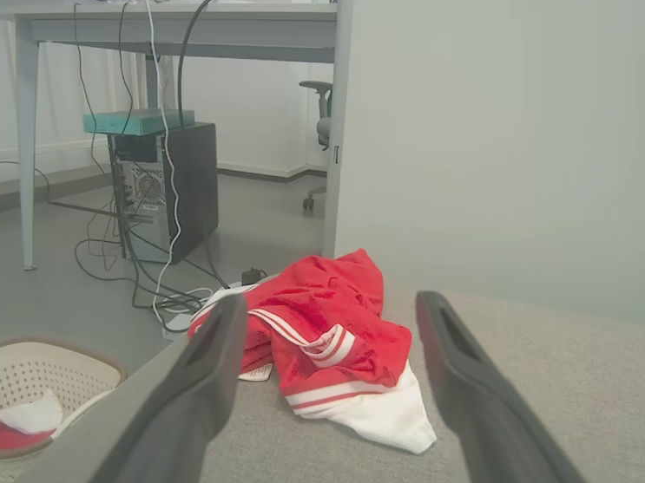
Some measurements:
closer one (the surface at x=295, y=272, the surface at x=246, y=216) ... the surface at x=295, y=272
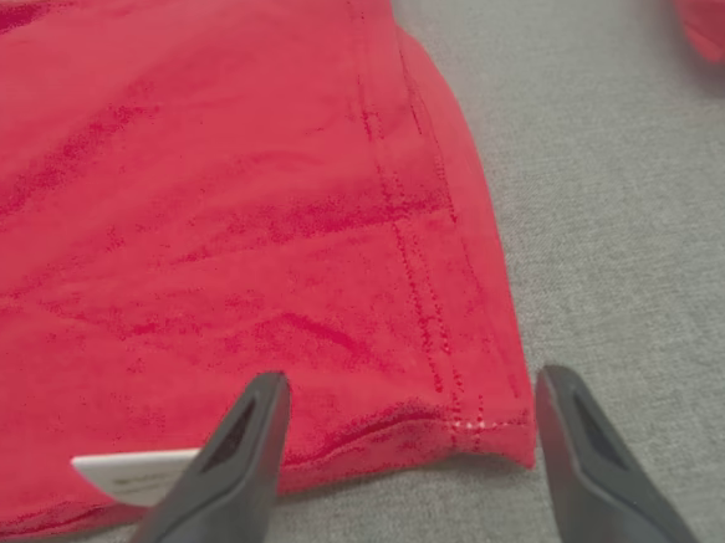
closer one (the surface at x=122, y=362, the surface at x=316, y=157) ... the surface at x=122, y=362
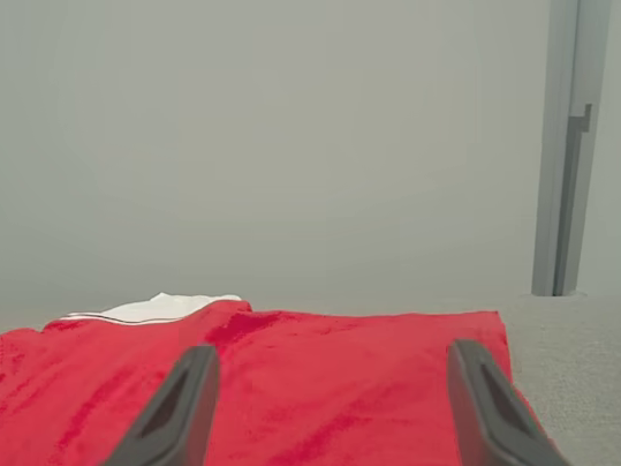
closer one (the surface at x=207, y=323, the surface at x=373, y=212) ... the surface at x=207, y=323
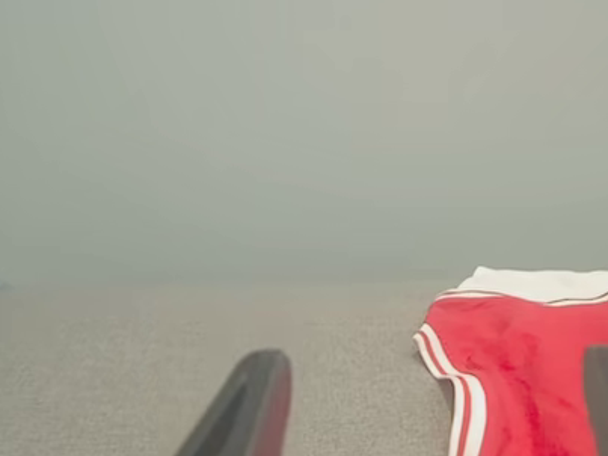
closer one (the surface at x=224, y=441, the surface at x=260, y=181) ... the surface at x=224, y=441
